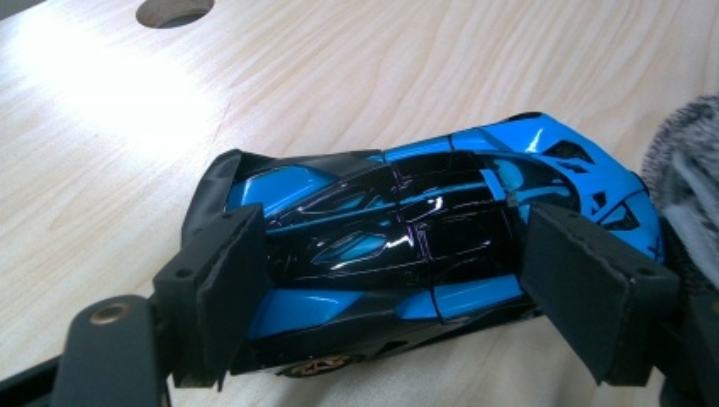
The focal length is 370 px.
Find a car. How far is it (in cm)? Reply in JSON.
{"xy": [395, 223], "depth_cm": 10.3}
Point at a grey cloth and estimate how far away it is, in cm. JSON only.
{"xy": [677, 161], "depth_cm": 9.8}
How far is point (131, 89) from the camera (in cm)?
19.2
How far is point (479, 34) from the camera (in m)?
0.21
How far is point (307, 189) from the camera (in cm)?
11.5
